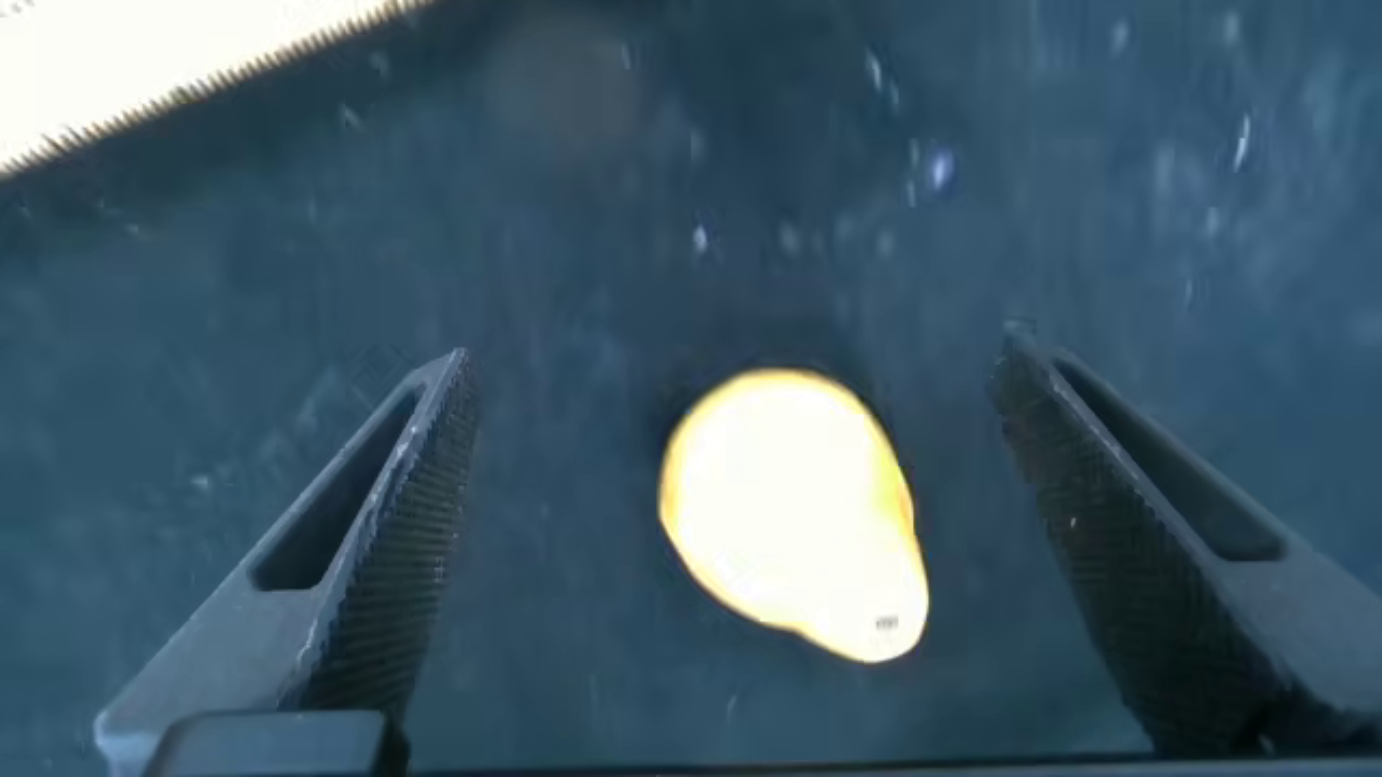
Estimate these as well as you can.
[INFO] breadth of the pear at <797, 514>: 7.2 cm
[INFO] depth reading for the pear at <797, 514>: 16.4 cm
